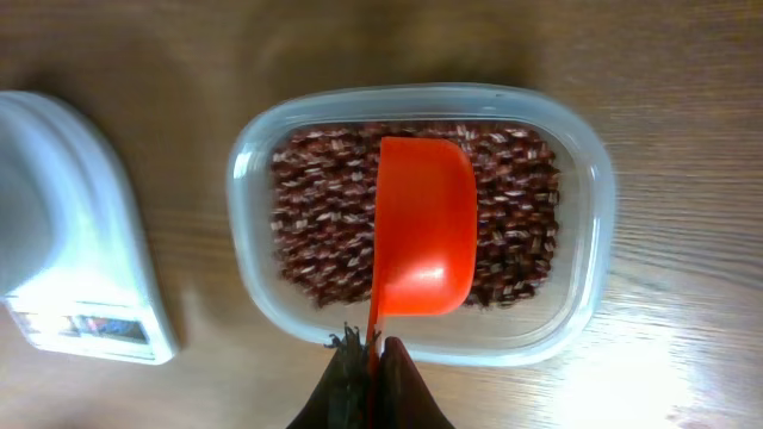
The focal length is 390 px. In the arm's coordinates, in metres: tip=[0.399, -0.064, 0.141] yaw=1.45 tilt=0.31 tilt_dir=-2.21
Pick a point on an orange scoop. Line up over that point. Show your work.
Orange scoop: at (425, 240)
Where the gripper would land: (446, 207)
Gap right in the picture ≈ 0.008 m (measured in the arm's xy plane; from this camera angle, the point appears left of the landing spot)
Gap up in the picture ≈ 0.026 m (measured in the arm's xy plane; from this camera angle, the point appears below the landing spot)
Picture right, in the arm's axes = (cos(yaw), sin(yaw)) = (cos(1.45), sin(1.45)) = (0.121, 0.993)
Picture up, in the arm's axes = (-sin(yaw), cos(yaw)) = (-0.993, 0.121)
Move = gap right × picture right + gap up × picture up = 0.008 × (0.121, 0.993) + 0.026 × (-0.993, 0.121) = (-0.025, 0.011) m
Target = tip + move = (0.399, -0.064) + (-0.025, 0.011) = (0.374, -0.053) m
Length of the move = √((-0.025)² + 0.011²) = 0.027 m
Lined up before moving (within 0.02 m)? 0.027 ≥ 0.02, so no
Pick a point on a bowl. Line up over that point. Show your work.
Bowl: at (513, 337)
Where the gripper would land: (446, 207)
Gap right in the picture ≈ 0.039 m
Gap up in the picture ≈ -0.040 m
Picture right, in the arm's axes = (cos(yaw), sin(yaw)) = (cos(1.45), sin(1.45)) = (0.121, 0.993)
Picture up, in the arm's axes = (-sin(yaw), cos(yaw)) = (-0.993, 0.121)
Move = gap right × picture right + gap up × picture up = 0.039 × (0.121, 0.993) + (-0.040) × (-0.993, 0.121) = (0.044, 0.034) m
Target = tip + move = (0.399, -0.064) + (0.044, 0.034) = (0.443, -0.030) m
Length of the move = √(0.044² + 0.034²) = 0.056 m
Lined up before moving (within 0.02 m)? 0.056 ≥ 0.02, so no
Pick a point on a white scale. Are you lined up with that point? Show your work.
White scale: at (78, 281)
Where the gripper would land: (446, 207)
Gap right in the picture ≈ -0.283 m
Gap up in the picture ≈ -0.076 m
Picture right, in the arm's axes = (cos(yaw), sin(yaw)) = (cos(1.45), sin(1.45)) = (0.121, 0.993)
Picture up, in the arm's axes = (-sin(yaw), cos(yaw)) = (-0.993, 0.121)
Move = gap right × picture right + gap up × picture up = -0.283 × (0.121, 0.993) + (-0.076) × (-0.993, 0.121) = (0.041, -0.290) m
Target = tip + move = (0.399, -0.064) + (0.041, -0.290) = (0.440, -0.354) m
Length of the move = √(0.041² + (-0.290)²) = 0.293 m
Lined up (within 0.02 m)? 0.293 ≥ 0.02, so no
